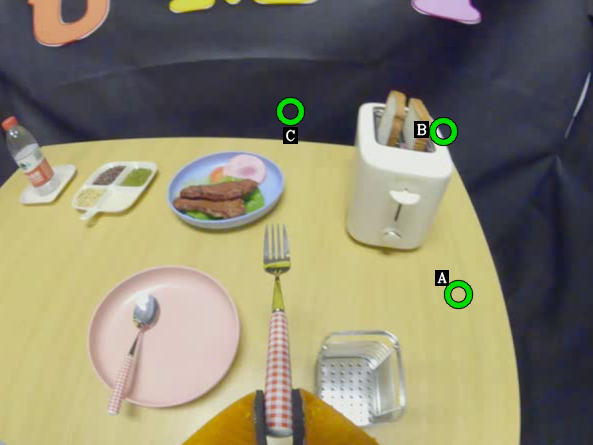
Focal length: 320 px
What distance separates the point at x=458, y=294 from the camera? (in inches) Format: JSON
{"value_in": 16.3}
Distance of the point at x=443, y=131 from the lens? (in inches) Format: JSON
{"value_in": 29.1}
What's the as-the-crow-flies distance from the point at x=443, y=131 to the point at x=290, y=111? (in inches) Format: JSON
{"value_in": 15.3}
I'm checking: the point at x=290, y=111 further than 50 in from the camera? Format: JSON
{"value": false}
